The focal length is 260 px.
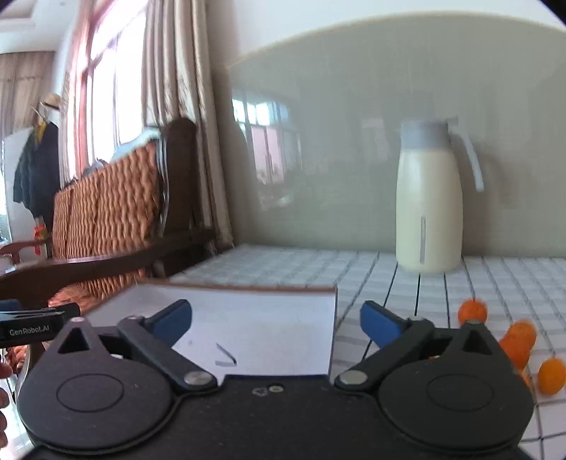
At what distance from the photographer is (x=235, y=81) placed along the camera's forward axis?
2.213 feet

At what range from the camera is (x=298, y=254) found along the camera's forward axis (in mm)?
625

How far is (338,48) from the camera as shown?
507 millimetres

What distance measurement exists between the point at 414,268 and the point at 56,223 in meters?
2.00

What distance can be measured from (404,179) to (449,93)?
25.5 centimetres

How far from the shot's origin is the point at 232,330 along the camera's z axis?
12.63 inches

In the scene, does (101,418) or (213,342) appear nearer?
(101,418)

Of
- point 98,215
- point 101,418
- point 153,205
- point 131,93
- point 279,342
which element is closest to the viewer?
point 101,418

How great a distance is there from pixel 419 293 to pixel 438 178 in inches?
7.51

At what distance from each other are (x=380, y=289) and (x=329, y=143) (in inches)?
14.34

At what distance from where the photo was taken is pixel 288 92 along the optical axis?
1.985 feet

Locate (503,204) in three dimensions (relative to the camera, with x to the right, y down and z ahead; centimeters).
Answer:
(47.9, -7.7, 40.5)

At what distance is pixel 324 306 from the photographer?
12.42 inches

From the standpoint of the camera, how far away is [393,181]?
1.745ft

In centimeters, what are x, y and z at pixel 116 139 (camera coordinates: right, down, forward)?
(-93.8, -58.6, 123.7)

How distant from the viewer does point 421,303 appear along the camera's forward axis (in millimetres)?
331

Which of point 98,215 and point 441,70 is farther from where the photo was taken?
point 98,215

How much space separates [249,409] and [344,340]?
0.26m

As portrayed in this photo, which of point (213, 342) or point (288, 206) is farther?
point (288, 206)

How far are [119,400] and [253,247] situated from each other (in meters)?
0.69

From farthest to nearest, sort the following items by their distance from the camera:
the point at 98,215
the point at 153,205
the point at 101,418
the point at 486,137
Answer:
1. the point at 98,215
2. the point at 153,205
3. the point at 486,137
4. the point at 101,418

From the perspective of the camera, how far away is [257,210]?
2.421ft

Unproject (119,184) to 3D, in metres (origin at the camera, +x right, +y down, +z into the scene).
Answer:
(-0.547, -0.194, 0.773)
